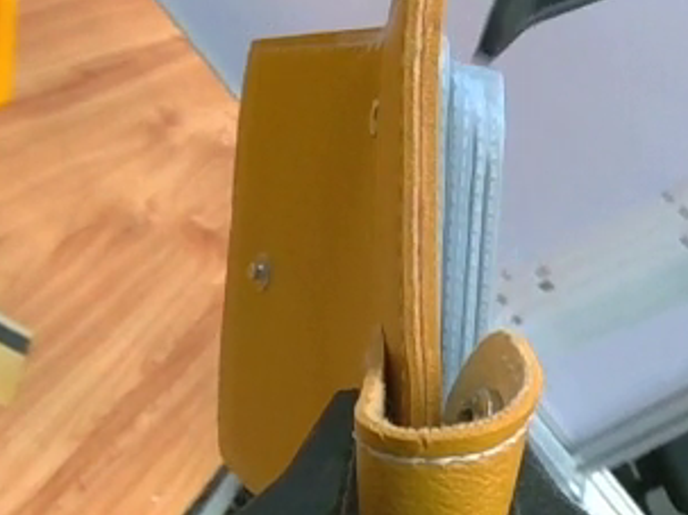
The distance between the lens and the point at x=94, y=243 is 25.2 inches.
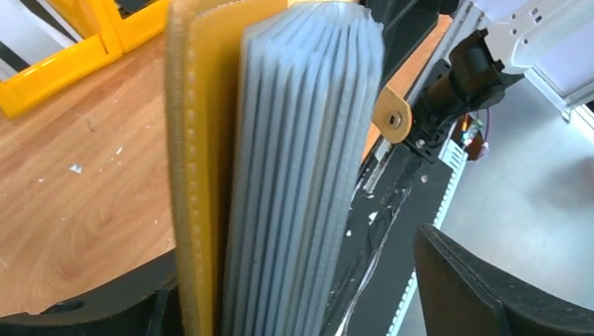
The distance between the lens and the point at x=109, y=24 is 16.4 inches.
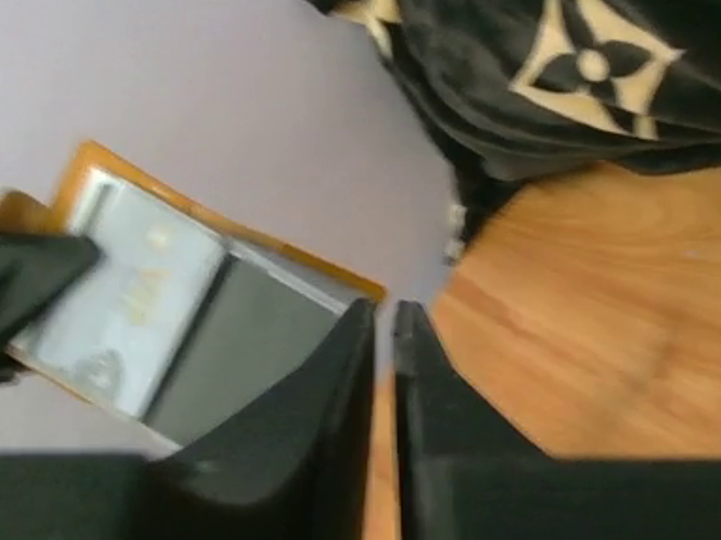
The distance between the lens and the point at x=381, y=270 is 32.6 inches.
